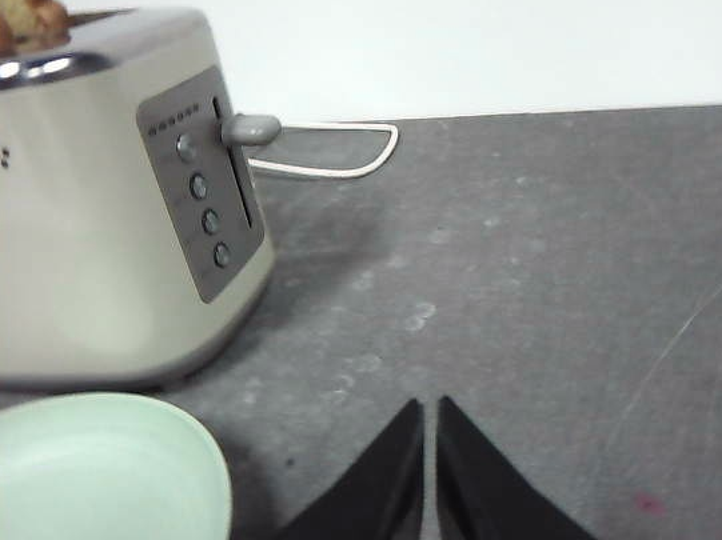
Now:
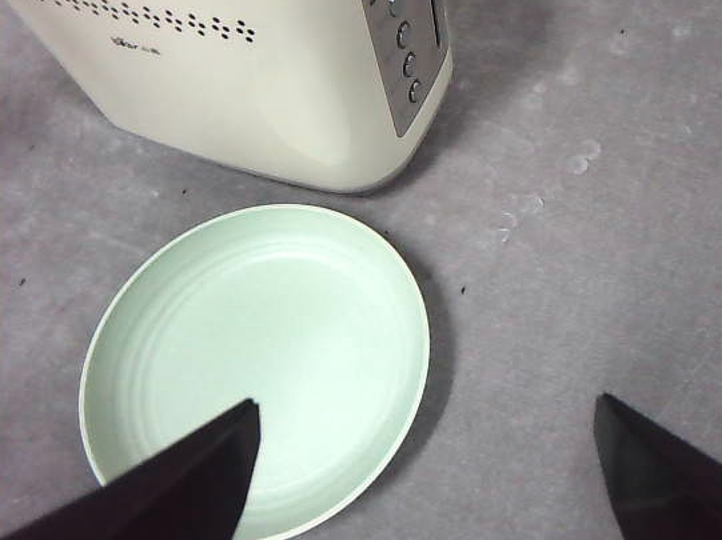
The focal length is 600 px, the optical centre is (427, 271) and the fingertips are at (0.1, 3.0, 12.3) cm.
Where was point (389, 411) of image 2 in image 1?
out of view
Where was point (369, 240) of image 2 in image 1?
[164, 418]
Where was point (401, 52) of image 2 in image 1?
[196, 203]
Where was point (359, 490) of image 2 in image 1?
out of view
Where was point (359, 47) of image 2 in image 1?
[139, 177]
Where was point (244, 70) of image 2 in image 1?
[1, 212]
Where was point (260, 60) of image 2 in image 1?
[20, 195]
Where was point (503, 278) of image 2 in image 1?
[340, 439]
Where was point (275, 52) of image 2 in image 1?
[40, 182]
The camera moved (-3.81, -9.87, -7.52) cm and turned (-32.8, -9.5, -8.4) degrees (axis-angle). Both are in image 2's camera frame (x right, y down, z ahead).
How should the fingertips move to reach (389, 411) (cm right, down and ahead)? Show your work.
In image 1: out of view, so can't triangulate
Depth ≈ 33.3 cm
Right of the camera = (x − centre x) × depth / focal length = (389 − 427) × 33.3 / 600 = -2.1 cm
Down from the camera = (y − centre y) × depth / focal length = (411 − 271) × 33.3 / 600 = 7.8 cm
From the fingertips = (right, down, depth) − fingertips = (-2.1, 7.8, 33.3) − (0.1, 3.0, 12.3) = (-2.2, 4.8, 21.0) cm
Between the fingers? no
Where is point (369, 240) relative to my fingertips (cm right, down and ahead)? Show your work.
In image 1: (164, 418)
Lens distortion: small
With the camera's turn undone = (164, 418) rotated by (32.8, 9.5, 8.4) degrees = (276, 33)
Disparity in y = 33 − 240 = -207 px
Pixels from centre = 33 − 271 = -238 px
Depth = (focal length × move down − pixels from centre × move ahead) / disparity = (600 × (-9.87) − (-238) × (-7.52)) / (-207) = (-5922 − 1789.76) / (-207) = -7711.76 / (-207) = 37.3 cm
Right of the camera = (x − centre x) × depth / focal length = (369 − 427) × 37.3 / 600 = -3.6 cm
Down from the camera = (y − centre y) × depth / focal length = (240 − 271) × 37.3 / 600 = -1.9 cm
From the fingertips = (right, down, depth) − fingertips = (-3.6, -1.9, 37.3) − (0.1, 3.0, 12.3) = (-3.7, -4.9, 25.0) cm
Between the fingers? no
